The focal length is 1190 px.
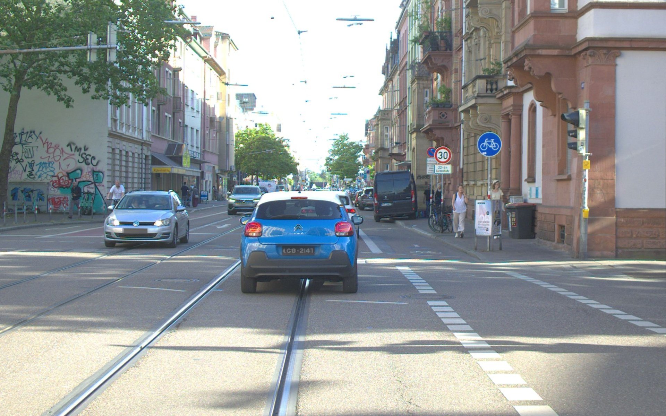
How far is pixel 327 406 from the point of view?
8333mm

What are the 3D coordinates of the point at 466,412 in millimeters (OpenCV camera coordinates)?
(921, 1409, 8076)

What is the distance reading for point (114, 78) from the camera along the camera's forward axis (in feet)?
191

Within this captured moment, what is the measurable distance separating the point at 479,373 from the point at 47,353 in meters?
3.90

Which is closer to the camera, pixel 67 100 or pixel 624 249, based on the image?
pixel 624 249

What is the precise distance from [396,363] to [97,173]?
5364cm

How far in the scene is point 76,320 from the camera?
13.4m

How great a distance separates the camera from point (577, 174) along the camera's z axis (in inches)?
1189

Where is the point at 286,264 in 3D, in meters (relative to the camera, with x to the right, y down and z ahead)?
(-0.61, 0.83, 16.25)

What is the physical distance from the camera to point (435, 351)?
11.1 meters

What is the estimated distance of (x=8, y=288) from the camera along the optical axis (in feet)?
57.4

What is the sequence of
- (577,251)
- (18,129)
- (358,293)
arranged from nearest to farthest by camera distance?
(358,293) → (577,251) → (18,129)

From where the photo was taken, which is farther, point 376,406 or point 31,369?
point 31,369

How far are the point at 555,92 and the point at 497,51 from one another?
18353mm

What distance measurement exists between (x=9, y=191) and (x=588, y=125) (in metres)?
37.2

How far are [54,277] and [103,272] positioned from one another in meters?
1.14

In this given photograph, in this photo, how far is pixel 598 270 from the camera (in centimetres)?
2365

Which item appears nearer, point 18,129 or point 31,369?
point 31,369

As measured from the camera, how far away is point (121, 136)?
63.1 metres

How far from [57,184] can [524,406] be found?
55745mm

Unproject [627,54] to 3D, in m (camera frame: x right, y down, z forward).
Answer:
(6.58, -3.28, 26.36)

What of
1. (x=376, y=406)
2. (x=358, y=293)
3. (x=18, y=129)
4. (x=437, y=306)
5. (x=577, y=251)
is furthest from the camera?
(x=18, y=129)

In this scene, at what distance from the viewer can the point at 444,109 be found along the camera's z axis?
192ft
